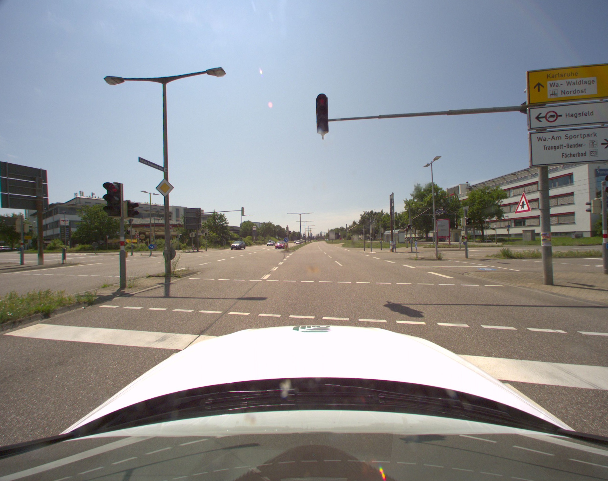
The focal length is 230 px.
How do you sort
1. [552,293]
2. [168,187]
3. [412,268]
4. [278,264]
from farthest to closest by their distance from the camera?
1. [278,264]
2. [412,268]
3. [168,187]
4. [552,293]

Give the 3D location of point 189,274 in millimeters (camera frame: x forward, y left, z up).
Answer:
(10513, 5467, -1615)

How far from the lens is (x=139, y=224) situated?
5180cm

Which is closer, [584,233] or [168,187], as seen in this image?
[168,187]

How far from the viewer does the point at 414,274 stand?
9.70 m

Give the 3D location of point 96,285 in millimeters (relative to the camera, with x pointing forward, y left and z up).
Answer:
(8095, 7528, -1637)

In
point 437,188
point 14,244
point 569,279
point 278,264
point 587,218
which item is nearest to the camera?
point 569,279

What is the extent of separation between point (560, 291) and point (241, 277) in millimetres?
10424

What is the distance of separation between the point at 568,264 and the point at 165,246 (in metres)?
55.1

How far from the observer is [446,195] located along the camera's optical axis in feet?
197

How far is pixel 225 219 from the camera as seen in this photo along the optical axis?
61812mm

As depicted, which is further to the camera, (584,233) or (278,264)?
(584,233)

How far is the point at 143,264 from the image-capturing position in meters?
15.8

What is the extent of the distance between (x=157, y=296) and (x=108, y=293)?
1808 mm

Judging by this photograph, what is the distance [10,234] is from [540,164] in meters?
103

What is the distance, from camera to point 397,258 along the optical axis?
18.4 m

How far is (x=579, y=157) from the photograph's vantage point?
22.9 feet

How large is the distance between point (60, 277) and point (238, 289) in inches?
371

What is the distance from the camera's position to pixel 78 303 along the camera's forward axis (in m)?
5.50

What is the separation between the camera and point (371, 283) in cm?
792

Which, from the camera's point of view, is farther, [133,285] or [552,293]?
[133,285]

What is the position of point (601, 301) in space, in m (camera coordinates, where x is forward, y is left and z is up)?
(5.31, -6.83, -1.43)

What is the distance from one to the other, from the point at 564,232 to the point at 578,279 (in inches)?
1837
